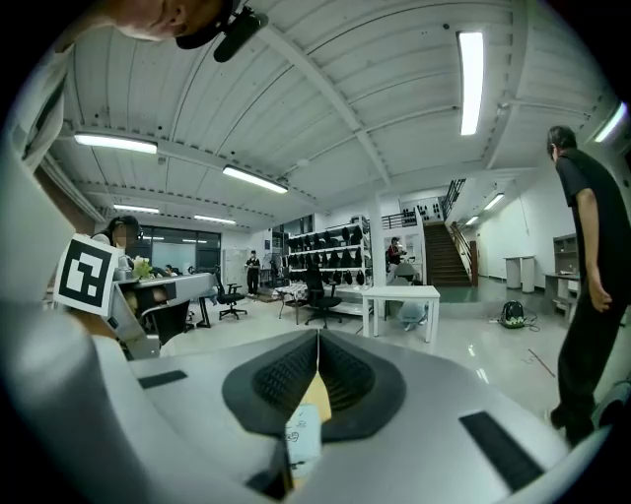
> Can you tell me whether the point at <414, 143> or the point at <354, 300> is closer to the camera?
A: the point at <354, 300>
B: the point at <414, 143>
B: the point at <414, 143>
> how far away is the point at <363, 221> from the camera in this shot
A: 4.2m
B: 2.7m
B: 2.7m
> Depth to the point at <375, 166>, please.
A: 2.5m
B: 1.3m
A: 2.5m
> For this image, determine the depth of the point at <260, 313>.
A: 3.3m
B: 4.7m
A: 3.3m
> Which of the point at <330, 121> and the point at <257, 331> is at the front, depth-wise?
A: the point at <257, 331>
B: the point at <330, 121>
B: the point at <330, 121>
